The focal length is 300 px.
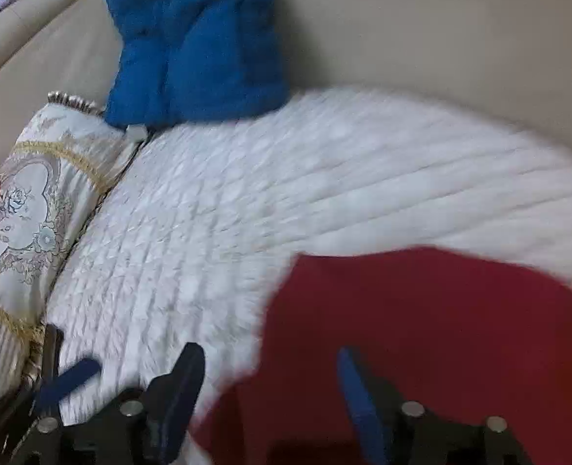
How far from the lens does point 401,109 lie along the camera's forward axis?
0.282m

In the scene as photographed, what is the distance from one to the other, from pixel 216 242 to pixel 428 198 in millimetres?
176

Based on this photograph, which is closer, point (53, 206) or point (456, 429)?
point (456, 429)

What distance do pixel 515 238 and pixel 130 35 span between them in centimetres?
70.5

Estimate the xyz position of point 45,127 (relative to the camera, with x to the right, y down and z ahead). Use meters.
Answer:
(-0.462, -0.228, 0.418)

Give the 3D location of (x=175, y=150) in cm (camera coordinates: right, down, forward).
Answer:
(-15.9, -12.5, 40.8)

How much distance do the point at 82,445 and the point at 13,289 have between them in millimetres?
465

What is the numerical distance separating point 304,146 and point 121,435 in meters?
0.275

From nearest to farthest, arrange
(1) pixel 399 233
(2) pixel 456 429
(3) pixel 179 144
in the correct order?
1. (2) pixel 456 429
2. (1) pixel 399 233
3. (3) pixel 179 144

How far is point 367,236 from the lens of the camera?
202 mm

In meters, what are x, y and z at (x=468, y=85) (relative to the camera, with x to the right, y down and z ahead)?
(0.187, -0.157, 0.238)

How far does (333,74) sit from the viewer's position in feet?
1.252

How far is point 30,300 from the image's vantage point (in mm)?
345

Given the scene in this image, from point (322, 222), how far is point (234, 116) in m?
0.240

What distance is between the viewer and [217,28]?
308 mm

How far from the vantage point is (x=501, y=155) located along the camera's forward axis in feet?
0.646

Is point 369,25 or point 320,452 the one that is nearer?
point 320,452

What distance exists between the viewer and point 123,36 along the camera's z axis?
0.473m

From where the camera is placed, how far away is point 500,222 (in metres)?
0.165

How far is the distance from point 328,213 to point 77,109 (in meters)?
0.620

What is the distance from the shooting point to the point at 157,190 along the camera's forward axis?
0.358 meters

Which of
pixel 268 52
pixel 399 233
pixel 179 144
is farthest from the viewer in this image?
pixel 179 144

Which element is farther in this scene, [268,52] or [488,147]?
[268,52]
